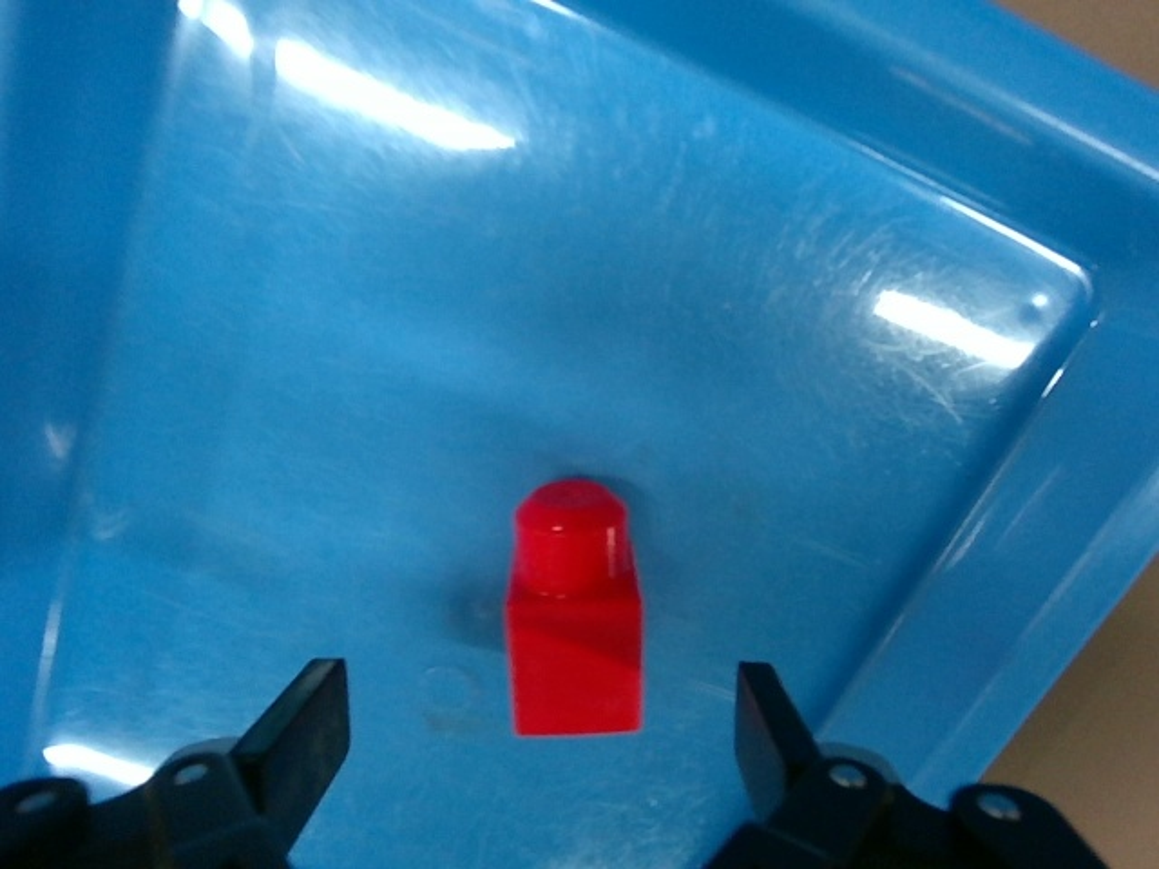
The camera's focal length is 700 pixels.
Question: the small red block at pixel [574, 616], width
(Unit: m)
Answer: about 0.030 m

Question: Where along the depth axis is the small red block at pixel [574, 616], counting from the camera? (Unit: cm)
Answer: about 15.2 cm

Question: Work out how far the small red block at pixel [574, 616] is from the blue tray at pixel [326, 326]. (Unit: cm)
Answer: about 8.7 cm

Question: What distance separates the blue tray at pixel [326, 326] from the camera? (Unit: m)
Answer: about 0.163 m

